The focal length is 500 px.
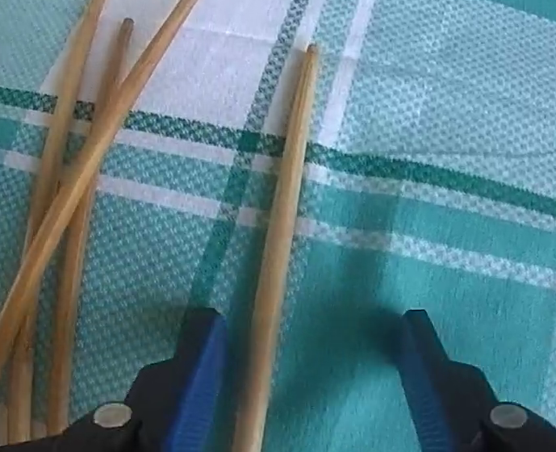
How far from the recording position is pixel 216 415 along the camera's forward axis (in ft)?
0.398

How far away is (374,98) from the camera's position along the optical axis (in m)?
0.146

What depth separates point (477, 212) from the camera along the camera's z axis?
0.434ft

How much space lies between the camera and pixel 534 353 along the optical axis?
120 mm

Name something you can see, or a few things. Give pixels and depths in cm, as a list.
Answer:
- chopstick (273, 261): 13.1 cm

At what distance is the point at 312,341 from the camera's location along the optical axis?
0.126 meters

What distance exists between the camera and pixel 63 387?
0.408 ft

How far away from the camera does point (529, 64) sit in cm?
14.7

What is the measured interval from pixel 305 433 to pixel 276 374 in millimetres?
17

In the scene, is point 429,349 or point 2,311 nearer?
point 429,349

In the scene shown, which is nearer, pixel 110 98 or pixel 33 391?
pixel 33 391

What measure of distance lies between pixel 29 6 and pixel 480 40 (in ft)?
0.573

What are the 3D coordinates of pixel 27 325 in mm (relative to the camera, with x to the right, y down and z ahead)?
(-72, 29, 127)

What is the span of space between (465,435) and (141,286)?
9.2 cm

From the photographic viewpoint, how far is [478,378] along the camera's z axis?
8.7cm

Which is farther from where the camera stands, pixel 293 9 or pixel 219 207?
pixel 293 9

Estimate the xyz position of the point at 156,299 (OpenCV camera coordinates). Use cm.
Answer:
(-3.3, 2.0, 13.1)

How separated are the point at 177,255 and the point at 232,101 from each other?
5.0cm
